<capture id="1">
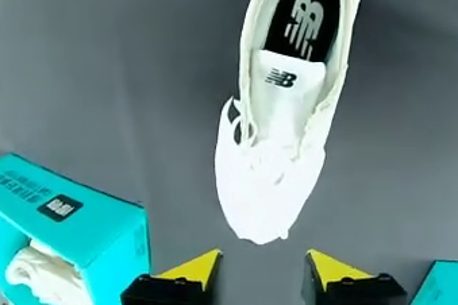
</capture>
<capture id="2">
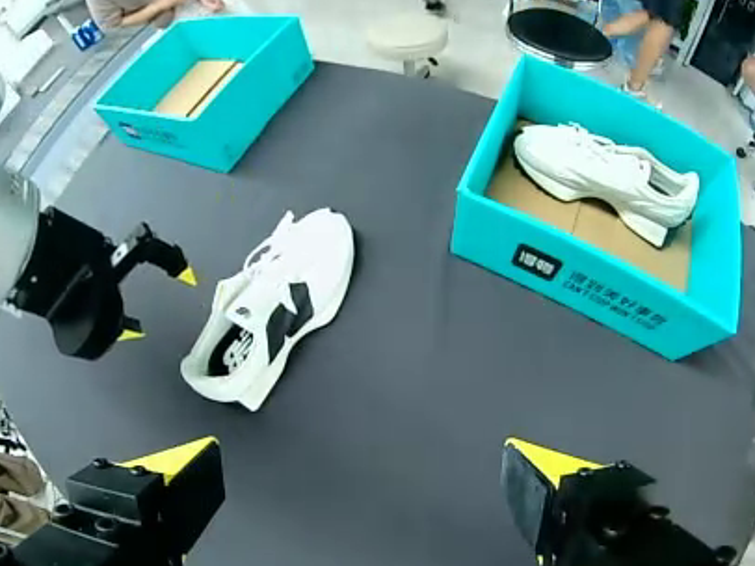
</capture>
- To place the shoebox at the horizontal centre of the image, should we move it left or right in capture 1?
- right
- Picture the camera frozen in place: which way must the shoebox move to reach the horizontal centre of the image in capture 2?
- left
